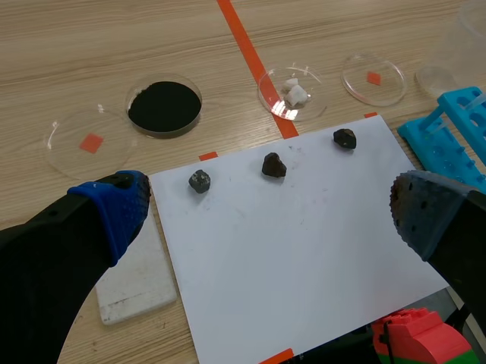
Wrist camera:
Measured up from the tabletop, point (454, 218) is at 21.7 cm.
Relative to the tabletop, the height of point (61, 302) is 20.7 cm.
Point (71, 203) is 21.0 cm above the tabletop.
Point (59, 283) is 20.9 cm above the tabletop.
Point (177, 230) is 0.0 cm above the tabletop.
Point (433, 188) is 21.5 cm above the tabletop.
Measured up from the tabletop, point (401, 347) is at 1.5 cm.
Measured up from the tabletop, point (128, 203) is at 19.5 cm.
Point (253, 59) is 0.0 cm above the tabletop.
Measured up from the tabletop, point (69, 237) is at 21.1 cm.
